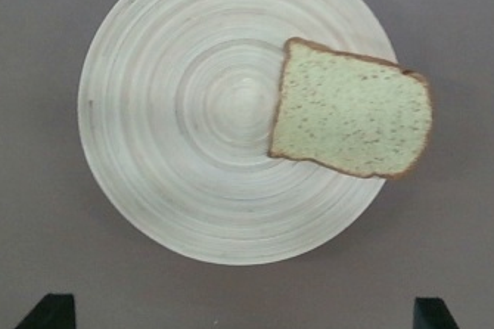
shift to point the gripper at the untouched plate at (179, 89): Left 0.090 meters, then up 0.031 meters.
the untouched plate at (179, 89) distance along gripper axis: 0.388 meters.
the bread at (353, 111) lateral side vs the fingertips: Right.
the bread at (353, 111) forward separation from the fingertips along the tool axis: 0.357 meters.
